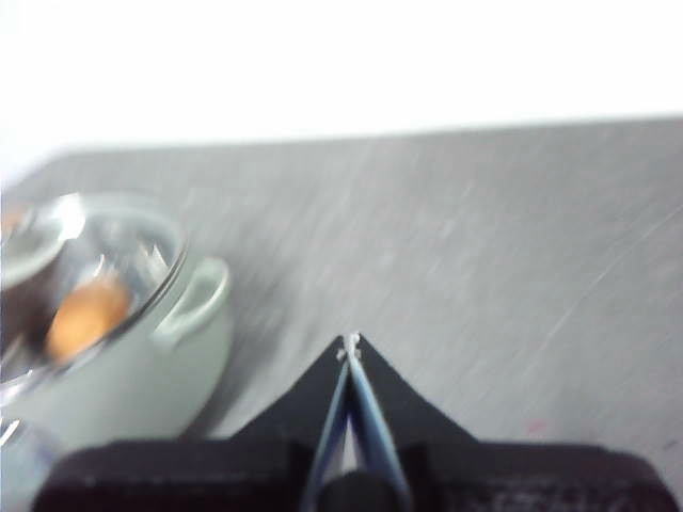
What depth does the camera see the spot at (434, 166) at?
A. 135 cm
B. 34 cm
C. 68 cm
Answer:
C
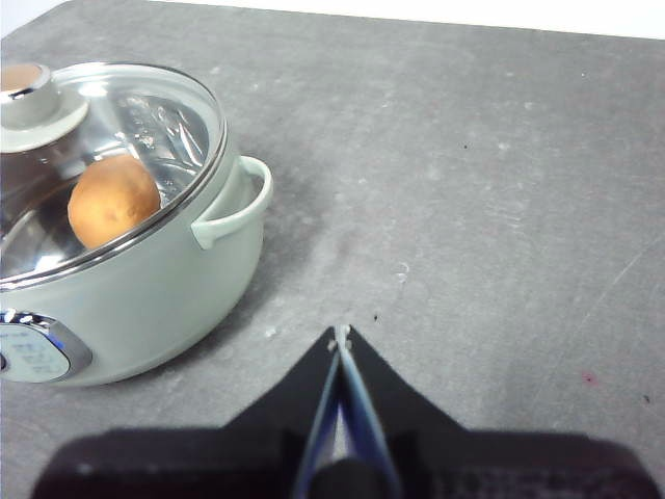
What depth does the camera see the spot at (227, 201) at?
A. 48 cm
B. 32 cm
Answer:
B
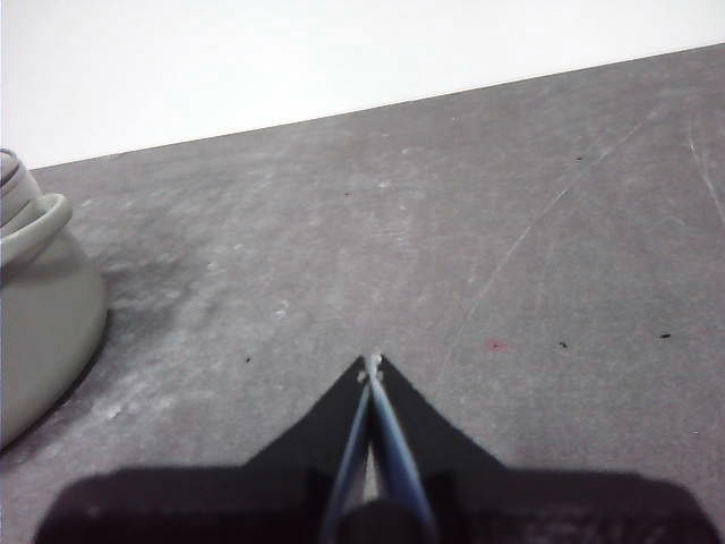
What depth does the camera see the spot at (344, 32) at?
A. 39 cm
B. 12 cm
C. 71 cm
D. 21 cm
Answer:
C
